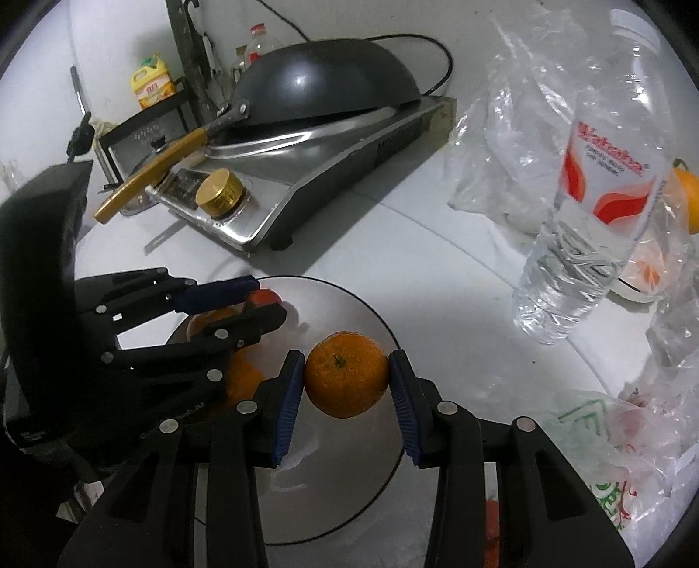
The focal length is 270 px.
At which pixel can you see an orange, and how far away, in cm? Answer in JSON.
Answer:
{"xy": [345, 379], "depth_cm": 10.3}

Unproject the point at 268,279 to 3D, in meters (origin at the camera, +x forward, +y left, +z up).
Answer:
(0.194, 0.057, 0.004)

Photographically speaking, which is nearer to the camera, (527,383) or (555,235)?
(555,235)

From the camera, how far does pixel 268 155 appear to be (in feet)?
0.794

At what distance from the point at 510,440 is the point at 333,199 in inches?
11.43

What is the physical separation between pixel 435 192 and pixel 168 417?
32.5cm

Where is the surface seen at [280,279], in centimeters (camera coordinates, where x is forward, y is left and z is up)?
(19.2, 4.7, 0.5)

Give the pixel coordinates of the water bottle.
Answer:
(581,210)

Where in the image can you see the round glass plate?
(342, 473)

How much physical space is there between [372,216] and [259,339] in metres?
0.186

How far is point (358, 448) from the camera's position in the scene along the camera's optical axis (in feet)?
0.423

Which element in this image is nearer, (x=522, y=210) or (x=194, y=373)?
(x=194, y=373)

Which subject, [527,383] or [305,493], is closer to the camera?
[305,493]

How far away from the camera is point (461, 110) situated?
0.377 metres

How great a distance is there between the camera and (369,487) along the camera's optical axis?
0.103 m

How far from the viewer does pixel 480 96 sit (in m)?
0.184

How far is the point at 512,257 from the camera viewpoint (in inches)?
8.58

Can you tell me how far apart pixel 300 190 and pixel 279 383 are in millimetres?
151

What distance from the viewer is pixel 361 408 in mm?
105

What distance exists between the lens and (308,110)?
25.7 cm
